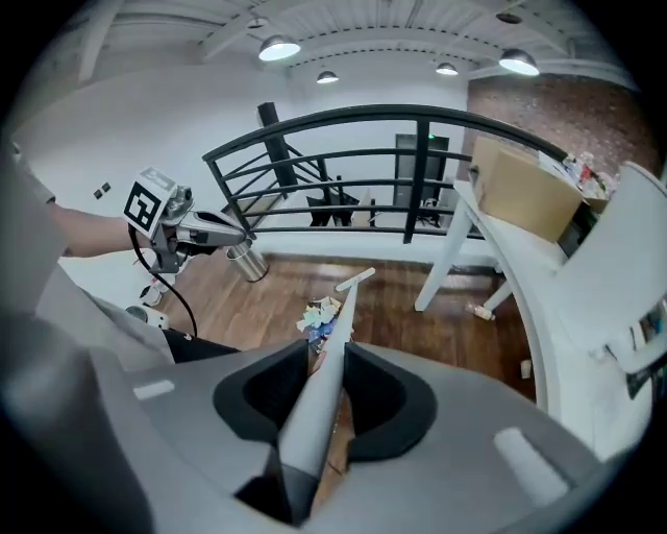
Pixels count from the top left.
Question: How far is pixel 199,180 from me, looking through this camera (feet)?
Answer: 6.0 ft

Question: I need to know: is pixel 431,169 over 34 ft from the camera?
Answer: no

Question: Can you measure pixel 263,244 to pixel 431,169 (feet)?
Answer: 21.4 ft

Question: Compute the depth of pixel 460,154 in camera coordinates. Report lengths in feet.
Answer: 1.9 ft

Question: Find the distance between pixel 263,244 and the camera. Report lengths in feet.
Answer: 4.8 ft

